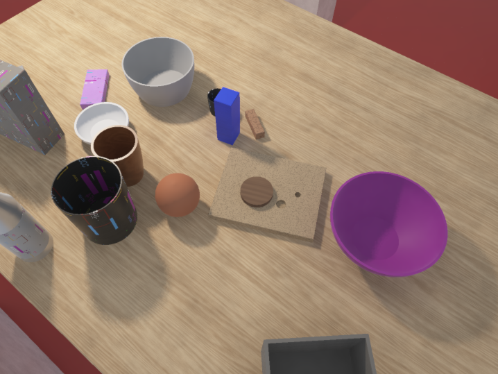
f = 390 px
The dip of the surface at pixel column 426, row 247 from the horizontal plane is 56°.
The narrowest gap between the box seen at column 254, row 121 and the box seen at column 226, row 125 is 2.1 cm.
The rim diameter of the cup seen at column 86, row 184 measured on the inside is 8.9 cm.
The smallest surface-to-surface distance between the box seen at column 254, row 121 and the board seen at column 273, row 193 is 3.6 cm.
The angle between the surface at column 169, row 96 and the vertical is 12°.
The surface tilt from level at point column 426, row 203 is 72°.
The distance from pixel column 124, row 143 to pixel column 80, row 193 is 10.3 cm.
